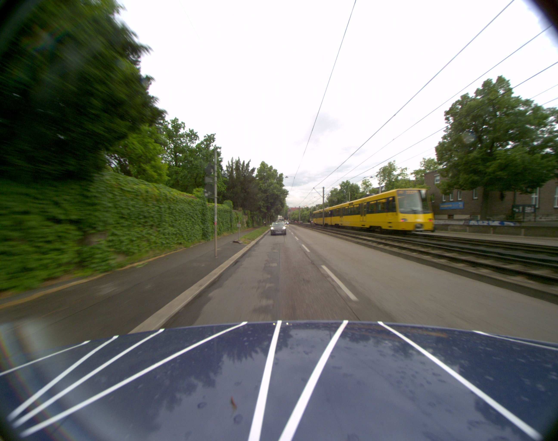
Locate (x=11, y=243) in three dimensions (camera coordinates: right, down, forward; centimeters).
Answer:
(-499, 39, 364)

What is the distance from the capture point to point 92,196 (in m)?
5.06

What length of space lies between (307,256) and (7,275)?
8.25 metres

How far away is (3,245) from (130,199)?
3.37 meters

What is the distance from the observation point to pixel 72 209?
4757 mm

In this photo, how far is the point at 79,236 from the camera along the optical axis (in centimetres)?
495

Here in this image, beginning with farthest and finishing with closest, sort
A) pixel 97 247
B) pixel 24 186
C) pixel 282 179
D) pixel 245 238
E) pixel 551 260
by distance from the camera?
pixel 282 179 > pixel 245 238 > pixel 551 260 > pixel 97 247 > pixel 24 186

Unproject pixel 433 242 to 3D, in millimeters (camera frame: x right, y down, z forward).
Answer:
(8978, 1153, 11446)

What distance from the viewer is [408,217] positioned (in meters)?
13.1

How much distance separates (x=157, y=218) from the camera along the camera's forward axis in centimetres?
818

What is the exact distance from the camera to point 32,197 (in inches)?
157

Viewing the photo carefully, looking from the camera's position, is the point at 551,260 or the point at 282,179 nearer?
the point at 551,260

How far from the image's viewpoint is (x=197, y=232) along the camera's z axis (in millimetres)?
12380

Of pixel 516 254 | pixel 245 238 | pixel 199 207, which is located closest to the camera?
pixel 516 254

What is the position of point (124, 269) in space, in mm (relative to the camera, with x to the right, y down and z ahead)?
(-4734, 1417, 5954)

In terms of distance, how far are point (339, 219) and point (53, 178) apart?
89.6 ft

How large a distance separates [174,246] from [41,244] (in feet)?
17.8

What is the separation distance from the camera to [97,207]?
514cm

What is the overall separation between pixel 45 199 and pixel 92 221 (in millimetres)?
951

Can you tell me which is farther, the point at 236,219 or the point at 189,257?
the point at 236,219

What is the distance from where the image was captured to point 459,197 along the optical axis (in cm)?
2908

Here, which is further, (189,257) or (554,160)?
(554,160)

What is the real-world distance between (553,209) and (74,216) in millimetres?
44696
